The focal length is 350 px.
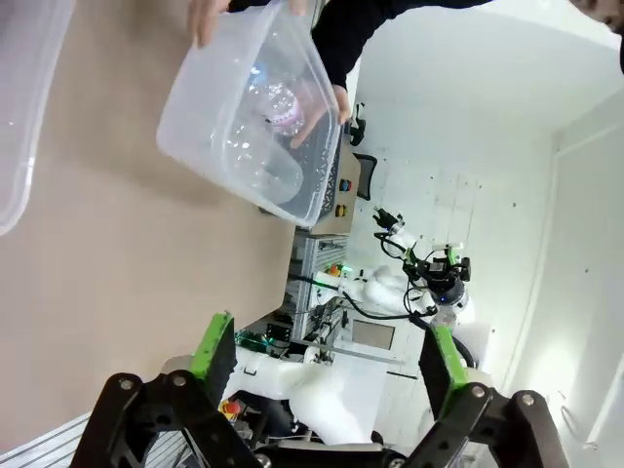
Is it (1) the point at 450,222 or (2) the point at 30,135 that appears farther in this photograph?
(1) the point at 450,222

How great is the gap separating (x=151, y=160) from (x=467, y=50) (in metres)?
2.552

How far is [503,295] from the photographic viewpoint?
3.097 meters

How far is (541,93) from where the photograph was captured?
93.60 inches

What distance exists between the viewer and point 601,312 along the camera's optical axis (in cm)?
201.2

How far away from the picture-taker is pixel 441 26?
201.4 centimetres

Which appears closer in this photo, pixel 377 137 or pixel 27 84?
pixel 27 84

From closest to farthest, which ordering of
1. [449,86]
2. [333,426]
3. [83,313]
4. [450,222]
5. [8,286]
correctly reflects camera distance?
[8,286] → [83,313] → [333,426] → [449,86] → [450,222]

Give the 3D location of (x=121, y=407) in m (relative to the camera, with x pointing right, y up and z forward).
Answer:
(-0.053, -0.047, 0.080)

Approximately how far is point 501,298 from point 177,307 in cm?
331.7

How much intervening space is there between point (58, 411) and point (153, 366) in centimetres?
20.4

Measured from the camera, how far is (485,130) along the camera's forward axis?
3111 mm

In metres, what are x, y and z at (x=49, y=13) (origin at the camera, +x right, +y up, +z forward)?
(-0.218, 0.187, 0.188)

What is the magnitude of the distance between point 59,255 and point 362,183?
2.977 m

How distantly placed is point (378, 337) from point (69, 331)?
8.260ft

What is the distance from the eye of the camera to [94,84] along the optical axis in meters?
0.325

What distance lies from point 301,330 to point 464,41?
2.254 meters

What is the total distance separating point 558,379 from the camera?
2.329 metres

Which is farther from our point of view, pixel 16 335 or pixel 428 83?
pixel 428 83

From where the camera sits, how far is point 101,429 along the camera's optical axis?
0.235 ft

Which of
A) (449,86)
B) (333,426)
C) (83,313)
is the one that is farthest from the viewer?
(449,86)

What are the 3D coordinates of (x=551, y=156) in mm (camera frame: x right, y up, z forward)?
(2445, 845, 2971)

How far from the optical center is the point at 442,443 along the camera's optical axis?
0.076 metres
